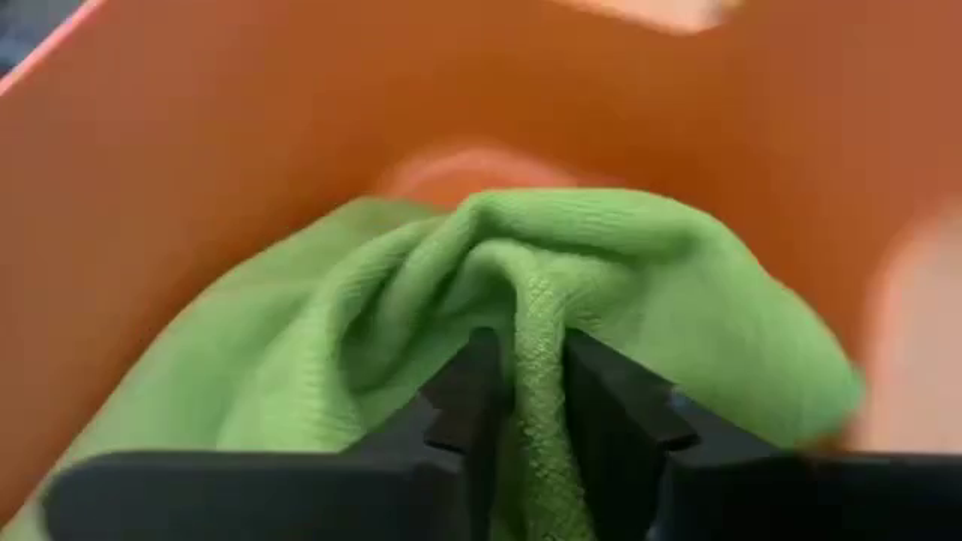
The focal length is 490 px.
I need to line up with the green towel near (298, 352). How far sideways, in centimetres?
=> left: 4.9 cm
